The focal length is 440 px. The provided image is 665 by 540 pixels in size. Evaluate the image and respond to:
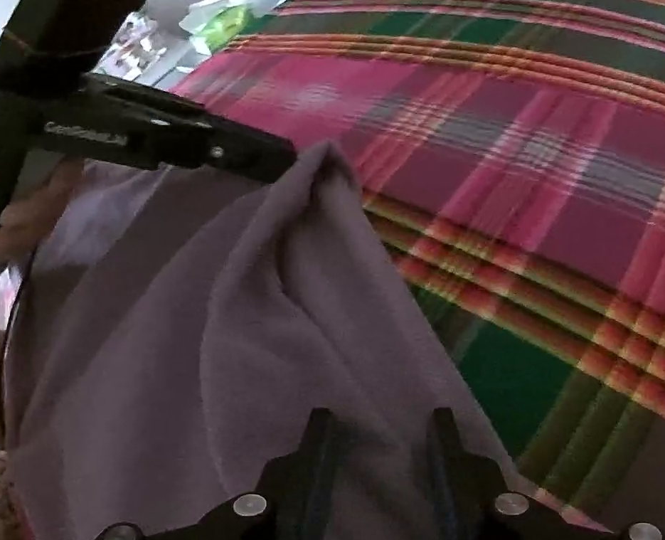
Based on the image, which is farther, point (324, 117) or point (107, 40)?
point (324, 117)

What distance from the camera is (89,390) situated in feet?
0.609

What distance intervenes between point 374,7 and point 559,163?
0.259 metres

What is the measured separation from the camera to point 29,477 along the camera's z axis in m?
0.171

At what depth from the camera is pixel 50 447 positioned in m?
0.179

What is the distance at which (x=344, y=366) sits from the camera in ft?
0.453

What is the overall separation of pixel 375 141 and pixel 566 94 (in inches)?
3.97

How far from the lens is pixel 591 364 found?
115 millimetres

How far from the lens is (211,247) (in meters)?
0.192

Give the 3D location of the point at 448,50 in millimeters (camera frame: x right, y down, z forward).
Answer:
(68, -139, 244)

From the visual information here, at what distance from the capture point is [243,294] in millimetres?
161

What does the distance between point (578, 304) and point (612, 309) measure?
0.012m

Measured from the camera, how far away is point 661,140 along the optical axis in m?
0.145

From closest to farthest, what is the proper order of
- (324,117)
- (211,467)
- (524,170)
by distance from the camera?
(211,467) < (524,170) < (324,117)

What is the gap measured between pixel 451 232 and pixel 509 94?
0.092 metres

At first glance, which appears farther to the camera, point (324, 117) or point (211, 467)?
point (324, 117)

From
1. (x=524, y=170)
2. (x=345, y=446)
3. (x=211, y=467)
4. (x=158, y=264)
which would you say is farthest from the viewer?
(x=158, y=264)

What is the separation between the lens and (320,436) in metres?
0.103

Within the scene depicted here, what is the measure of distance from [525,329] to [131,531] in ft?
0.410

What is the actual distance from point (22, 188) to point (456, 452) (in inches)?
8.78

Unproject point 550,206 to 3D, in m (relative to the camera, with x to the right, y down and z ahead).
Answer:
(0.082, -0.026, 0.153)

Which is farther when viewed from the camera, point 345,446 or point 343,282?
point 343,282

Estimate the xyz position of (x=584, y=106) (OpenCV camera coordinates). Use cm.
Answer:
(11.6, -8.1, 17.3)
